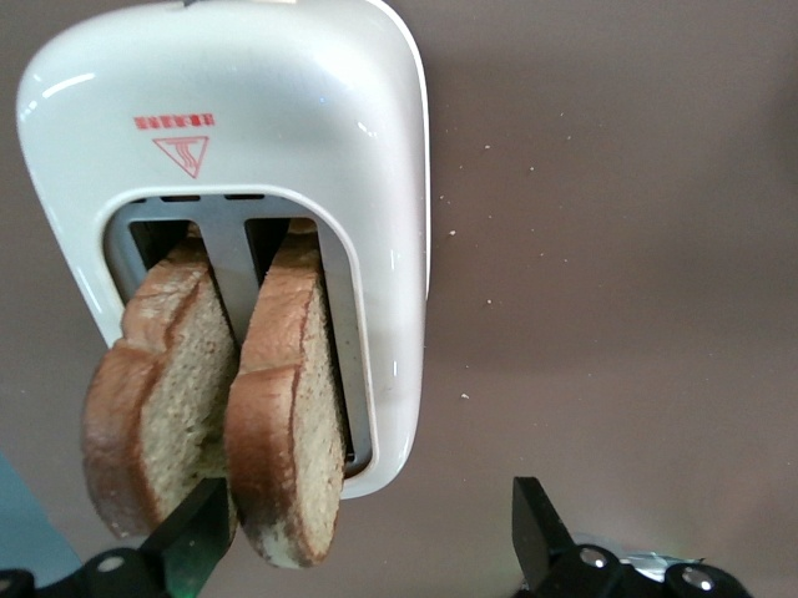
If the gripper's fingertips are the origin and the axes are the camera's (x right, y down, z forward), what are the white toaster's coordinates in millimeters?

(-39, -117, -24)

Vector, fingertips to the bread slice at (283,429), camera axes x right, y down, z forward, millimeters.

(-23, -27, -29)

